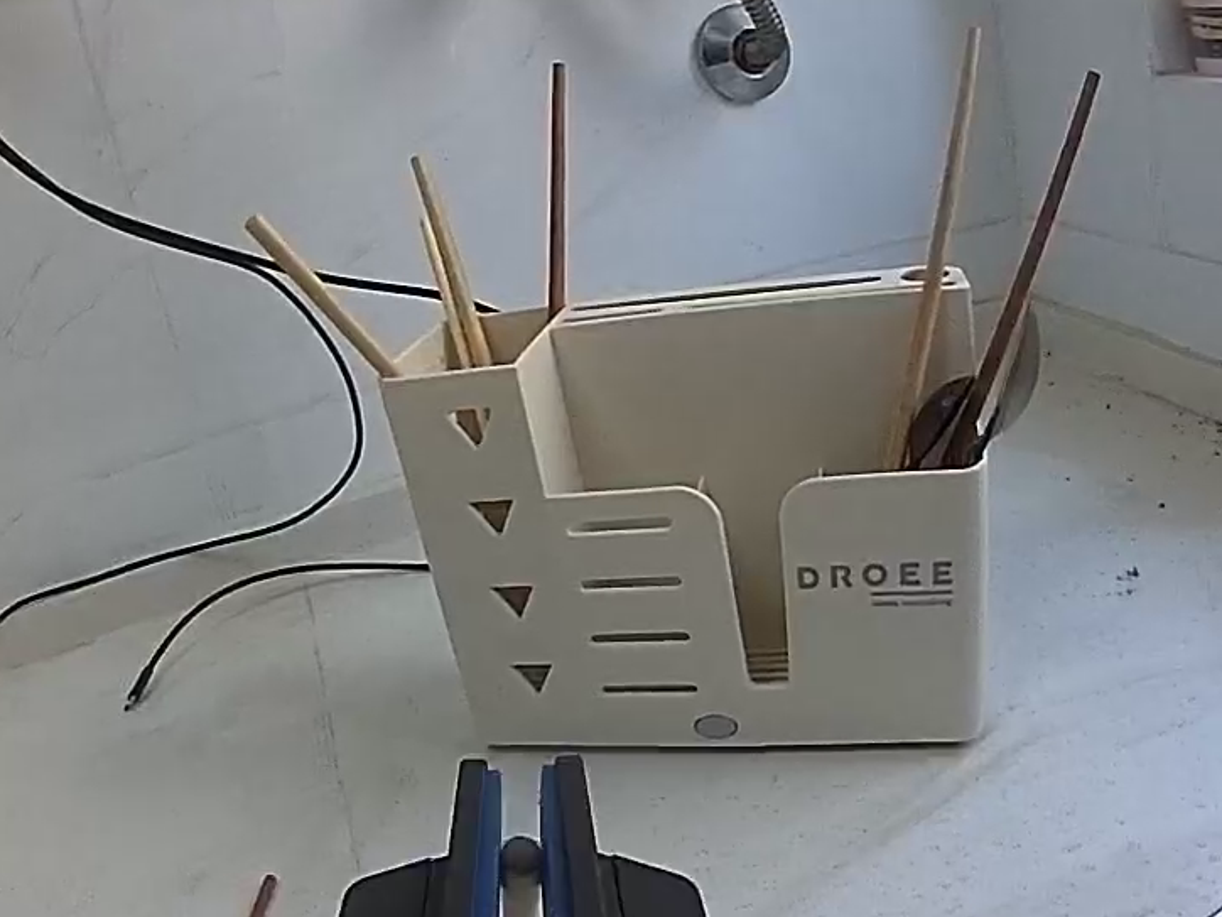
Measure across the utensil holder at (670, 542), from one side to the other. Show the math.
Actual span ≈ 17.2 cm
Edge pixels: (670, 296), (712, 744)
Apparent span = √((712 - 670)² + (744 - 296)²) = 450 px
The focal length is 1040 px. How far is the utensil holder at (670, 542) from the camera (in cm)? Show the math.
Depth = focal length · actual span / apparent span = 1040 · 17.2 / 450 = 39.8 cm
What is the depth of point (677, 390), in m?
0.38
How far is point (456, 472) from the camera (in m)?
0.38
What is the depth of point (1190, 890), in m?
0.27
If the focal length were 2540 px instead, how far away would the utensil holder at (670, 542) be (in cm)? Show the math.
Depth = focal length · actual span / apparent span = 2540 · 17.2 / 450 = 97.1 cm
